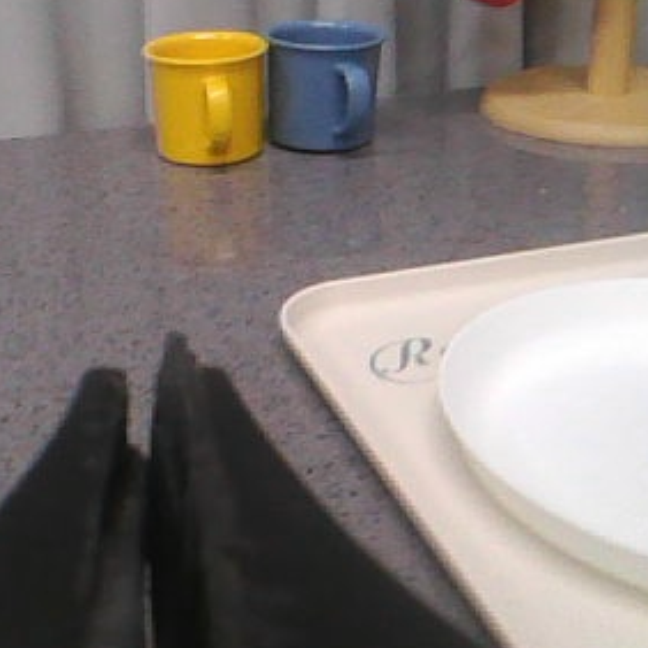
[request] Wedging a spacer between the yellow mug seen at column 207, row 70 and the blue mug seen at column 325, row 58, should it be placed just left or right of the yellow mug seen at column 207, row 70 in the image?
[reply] Right
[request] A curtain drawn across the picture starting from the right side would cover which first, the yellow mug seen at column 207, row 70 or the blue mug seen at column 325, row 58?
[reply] The blue mug
